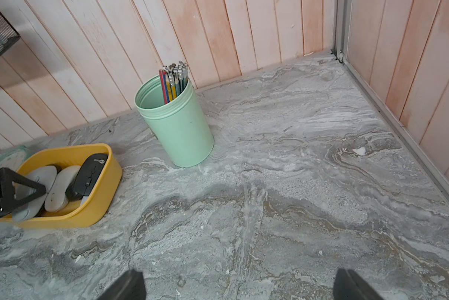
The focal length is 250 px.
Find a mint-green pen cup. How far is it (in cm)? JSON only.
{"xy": [177, 123], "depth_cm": 46.5}
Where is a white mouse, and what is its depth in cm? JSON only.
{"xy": [56, 201], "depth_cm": 52.4}
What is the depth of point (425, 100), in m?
0.463
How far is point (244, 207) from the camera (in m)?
0.455
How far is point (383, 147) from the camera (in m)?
0.464
